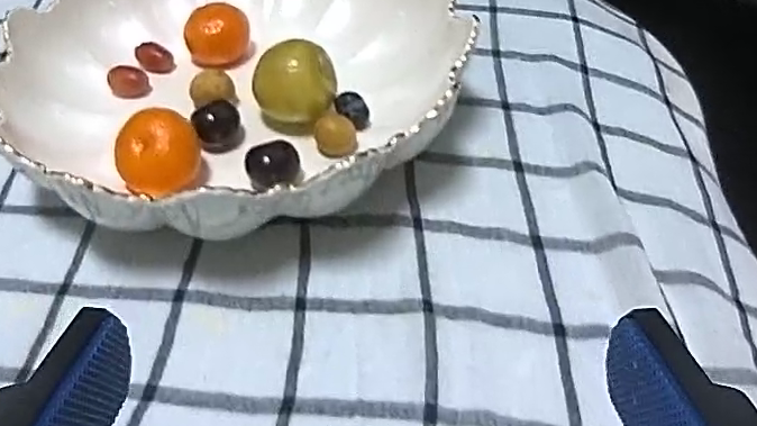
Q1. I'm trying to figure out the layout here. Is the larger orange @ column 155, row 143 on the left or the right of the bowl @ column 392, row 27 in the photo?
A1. Left

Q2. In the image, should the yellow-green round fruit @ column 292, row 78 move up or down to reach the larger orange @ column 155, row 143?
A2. Down

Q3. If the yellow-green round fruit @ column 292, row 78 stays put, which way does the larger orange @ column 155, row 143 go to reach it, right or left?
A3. Right

